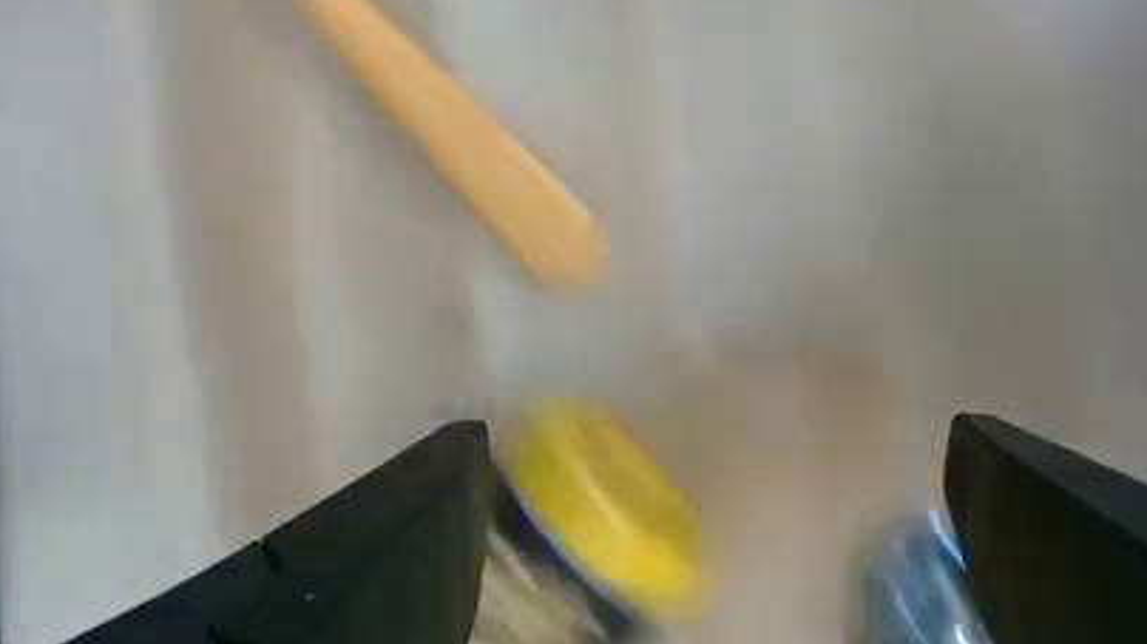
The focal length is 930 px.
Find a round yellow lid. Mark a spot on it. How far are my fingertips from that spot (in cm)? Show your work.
Where the fingertips would meet: pixel (741, 470), depth ≈ 10.9 cm
Round yellow lid: pixel (603, 500), depth ≈ 15.9 cm
Forward = object depth - fingertip depth = 15.9 - 10.9 = 5.0 cm
Right of the fingertips ≈ -1.9 cm
Down from the fingertips ≈ 1.4 cm
Straight-line distance = √(forward² + right² + down²) = √(5.0² + (-1.9)² + 1.4²) = 5.5 cm
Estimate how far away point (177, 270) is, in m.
0.231
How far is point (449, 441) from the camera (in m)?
0.099
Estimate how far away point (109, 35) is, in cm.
23.8
